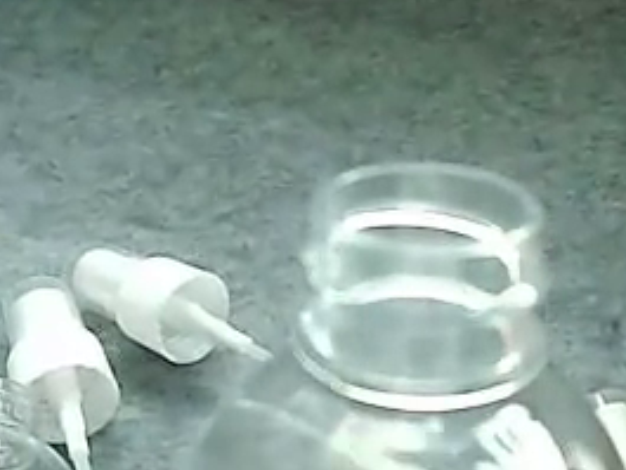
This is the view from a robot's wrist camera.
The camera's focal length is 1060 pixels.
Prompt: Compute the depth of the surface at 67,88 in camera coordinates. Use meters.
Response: ~0.360 meters.

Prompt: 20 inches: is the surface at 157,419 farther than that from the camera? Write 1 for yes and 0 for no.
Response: 0

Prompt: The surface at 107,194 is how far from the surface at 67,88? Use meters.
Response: ~0.060 meters.

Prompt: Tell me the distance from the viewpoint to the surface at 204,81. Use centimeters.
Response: ~35.9 centimeters.

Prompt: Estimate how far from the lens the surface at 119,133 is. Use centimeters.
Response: ~34.0 centimeters.

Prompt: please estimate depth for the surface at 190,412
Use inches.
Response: ~10.0 inches.

